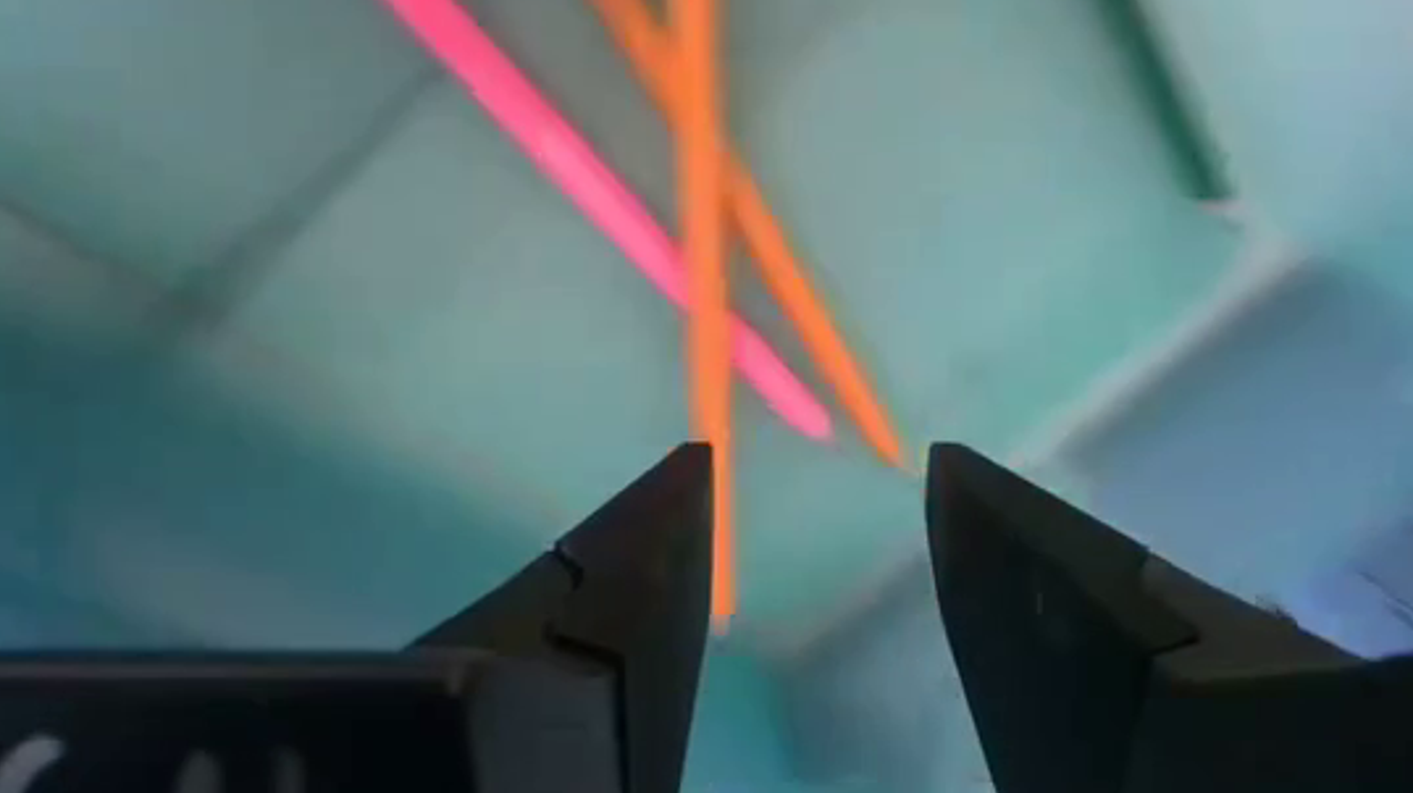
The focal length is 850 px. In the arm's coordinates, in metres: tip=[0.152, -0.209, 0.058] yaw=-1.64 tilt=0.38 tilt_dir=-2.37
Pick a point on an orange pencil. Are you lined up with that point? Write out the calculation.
Orange pencil: pixel (789, 287)
Going straight down, the gripper lands at: (702, 234)
Offset right in the picture ≈ 0.018 m
Offset up in the picture ≈ -0.015 m
Picture right, in the arm's axes = (cos(yaw), sin(yaw)) = (cos(-1.64), sin(-1.64)) = (-0.069, -0.998)
Picture up, in the arm's axes = (-sin(yaw), cos(yaw)) = (0.998, -0.069)
Move = offset right · picture right + offset up · picture up = 0.018 · (-0.069, -0.998) + (-0.015) · (0.998, -0.069) = (-0.016, -0.017) m
Goal = tip + move = (0.152, -0.209) + (-0.016, -0.017) = (0.136, -0.226) m
Length of the move = √((-0.016)² + (-0.017)²) = 0.023 m
Lined up (within 0.02 m)? 0.023 ≥ 0.02, so no
